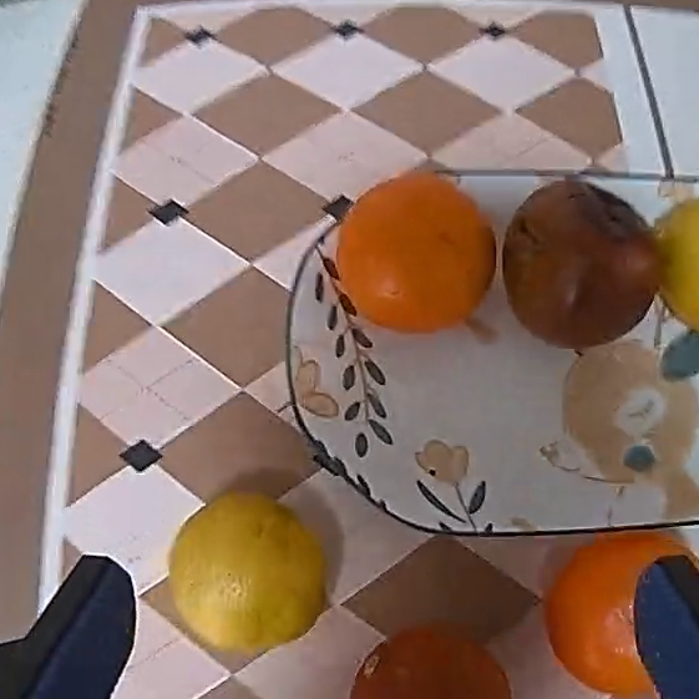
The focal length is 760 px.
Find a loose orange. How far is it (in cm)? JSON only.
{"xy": [607, 613], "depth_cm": 24.4}
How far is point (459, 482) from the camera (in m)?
0.298
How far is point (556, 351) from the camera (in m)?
0.322
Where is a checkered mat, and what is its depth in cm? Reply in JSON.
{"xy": [252, 109], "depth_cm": 38.0}
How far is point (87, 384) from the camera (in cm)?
32.5
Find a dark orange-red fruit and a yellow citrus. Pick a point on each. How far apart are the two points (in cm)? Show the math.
Dark orange-red fruit: pixel (432, 694), depth ~ 23.5 cm
Yellow citrus: pixel (248, 570), depth ~ 24.7 cm
Offset in the image plane ~ 7.4 cm
Depth offset = 24.7 - 23.5 = 1.2 cm
Total distance = sqrt(offset in the image plane**2 + depth offset**2) = sqrt(7.4**2 + 1.2**2) = 7.5 cm
